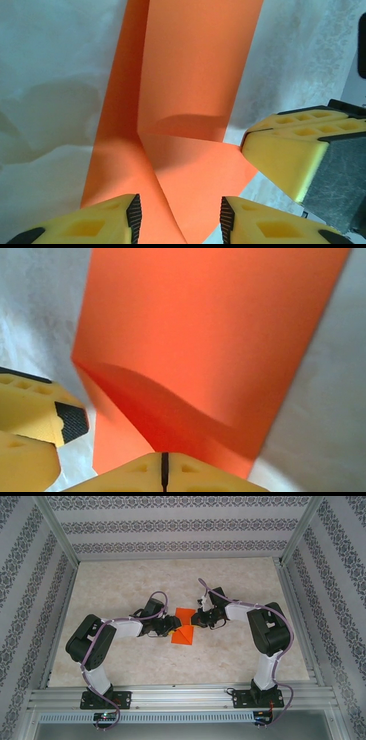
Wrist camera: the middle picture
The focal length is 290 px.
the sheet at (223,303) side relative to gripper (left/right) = right
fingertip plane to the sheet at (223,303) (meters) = 0.02
